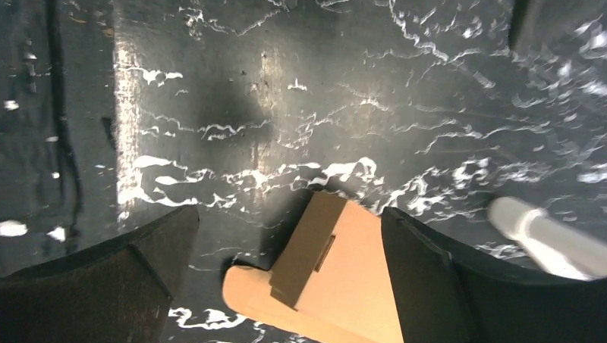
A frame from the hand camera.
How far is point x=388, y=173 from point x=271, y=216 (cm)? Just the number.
11.7
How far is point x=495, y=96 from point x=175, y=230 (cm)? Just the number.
32.2
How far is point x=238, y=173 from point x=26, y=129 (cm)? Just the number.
14.9
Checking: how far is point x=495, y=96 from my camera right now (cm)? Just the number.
32.0
